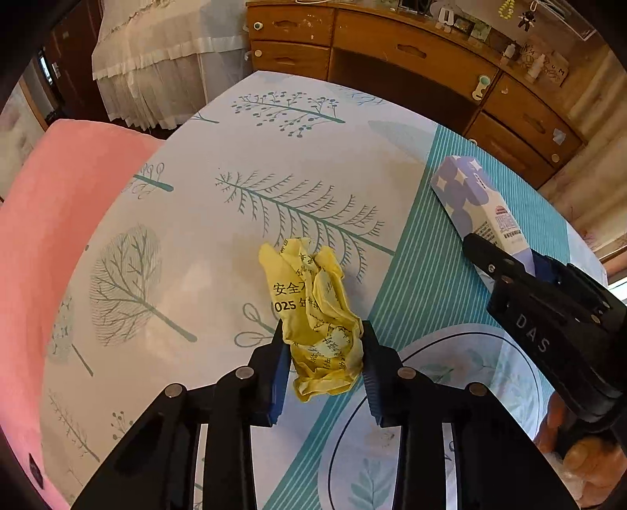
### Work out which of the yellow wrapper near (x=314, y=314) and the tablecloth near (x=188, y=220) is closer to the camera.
the yellow wrapper

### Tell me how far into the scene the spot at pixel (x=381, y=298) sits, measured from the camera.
about 14.6 cm

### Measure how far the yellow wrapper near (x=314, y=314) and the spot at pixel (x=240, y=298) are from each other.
about 6.6 cm

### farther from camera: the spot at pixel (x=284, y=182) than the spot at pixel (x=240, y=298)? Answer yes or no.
yes

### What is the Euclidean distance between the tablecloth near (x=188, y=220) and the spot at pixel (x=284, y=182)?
about 7.9 cm

